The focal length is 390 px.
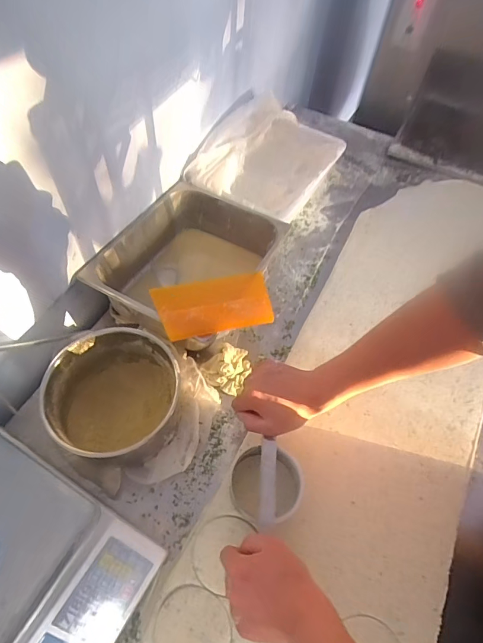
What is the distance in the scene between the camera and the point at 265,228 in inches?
31.01

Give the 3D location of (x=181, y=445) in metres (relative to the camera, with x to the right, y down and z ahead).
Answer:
(-0.097, 0.200, 0.612)

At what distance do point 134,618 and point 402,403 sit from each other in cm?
52.0

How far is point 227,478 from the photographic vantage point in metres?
0.606

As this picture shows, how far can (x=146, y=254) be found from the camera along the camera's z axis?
0.810 meters

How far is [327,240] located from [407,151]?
15.93 inches

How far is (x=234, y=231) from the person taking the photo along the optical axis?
2.724 ft

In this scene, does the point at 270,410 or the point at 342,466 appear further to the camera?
the point at 342,466

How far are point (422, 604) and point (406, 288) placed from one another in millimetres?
540

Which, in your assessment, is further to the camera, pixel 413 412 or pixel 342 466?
pixel 413 412

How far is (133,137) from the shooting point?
653 millimetres

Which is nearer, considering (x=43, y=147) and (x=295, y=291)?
(x=43, y=147)

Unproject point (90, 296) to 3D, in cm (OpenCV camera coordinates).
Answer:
(-27.3, -4.5, 68.9)

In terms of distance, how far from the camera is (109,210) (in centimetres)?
67.6

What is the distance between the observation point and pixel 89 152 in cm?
58.2

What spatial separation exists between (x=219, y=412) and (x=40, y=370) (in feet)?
1.091

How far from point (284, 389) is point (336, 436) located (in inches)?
6.33

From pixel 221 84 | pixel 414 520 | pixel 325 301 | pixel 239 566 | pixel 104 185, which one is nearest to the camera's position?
pixel 239 566

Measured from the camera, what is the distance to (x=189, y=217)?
2.774 feet

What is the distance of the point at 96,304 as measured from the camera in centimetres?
70.1

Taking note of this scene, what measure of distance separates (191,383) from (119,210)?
1.116 ft

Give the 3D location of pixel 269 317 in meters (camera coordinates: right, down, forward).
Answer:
(0.043, -0.005, 0.623)

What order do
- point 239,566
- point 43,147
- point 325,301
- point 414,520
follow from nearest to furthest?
point 239,566 → point 43,147 → point 414,520 → point 325,301
